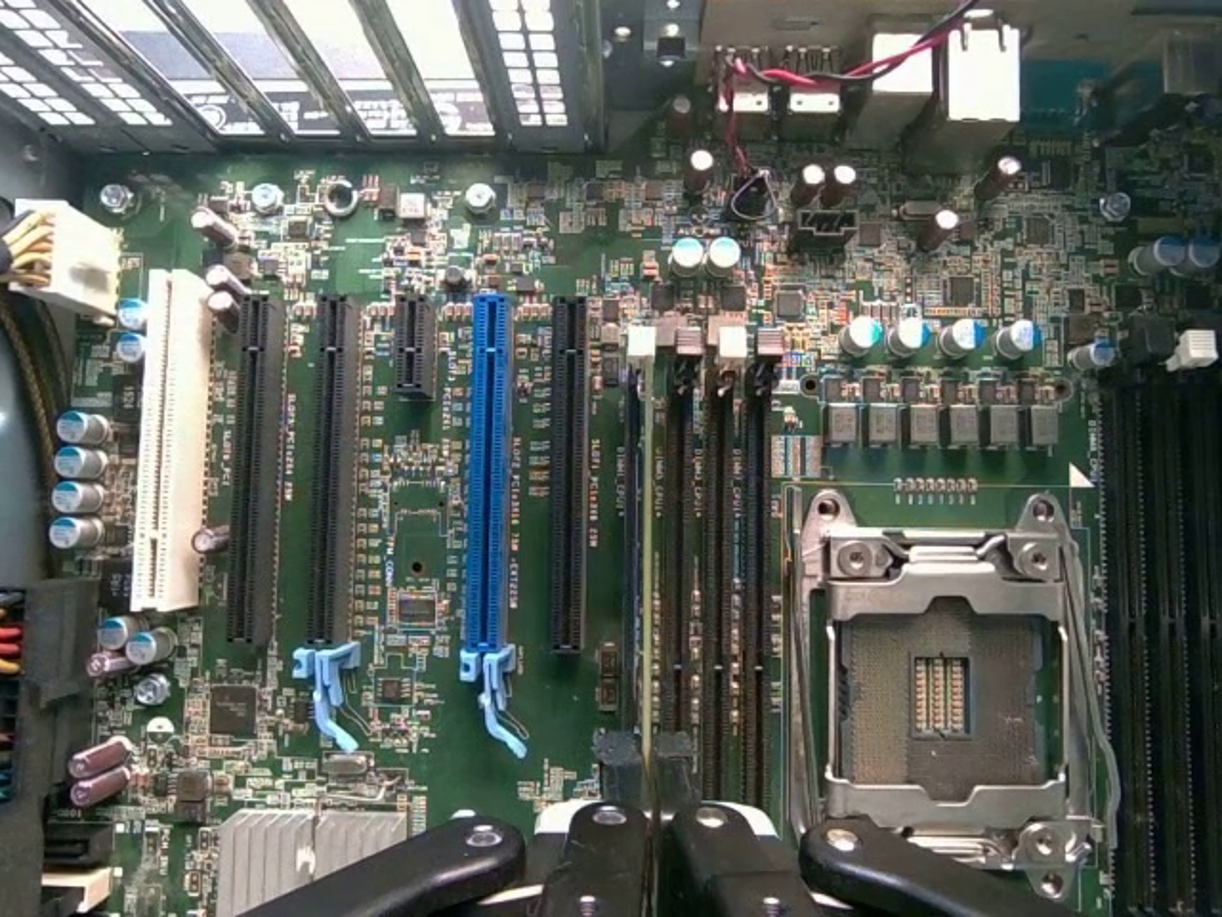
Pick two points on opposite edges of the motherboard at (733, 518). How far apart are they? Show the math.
Actual span ≈ 27.2 cm
Endpoints: (60, 520), (1106, 518)
Apparent span = √((1106 − 60)² + (520 − 518)²) = 1046 px
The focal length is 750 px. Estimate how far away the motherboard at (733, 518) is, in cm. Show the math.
Distance from the camera = focal length × actual span / apparent span = 750 × 27.2 / 1046 = 19.5 cm
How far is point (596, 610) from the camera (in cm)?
19.6
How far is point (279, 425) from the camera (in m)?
0.198
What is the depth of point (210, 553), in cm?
19.7
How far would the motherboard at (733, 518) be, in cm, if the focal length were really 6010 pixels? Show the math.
Distance from the camera = focal length × actual span / apparent span = 6010 × 27.2 / 1046 = 156.3 cm
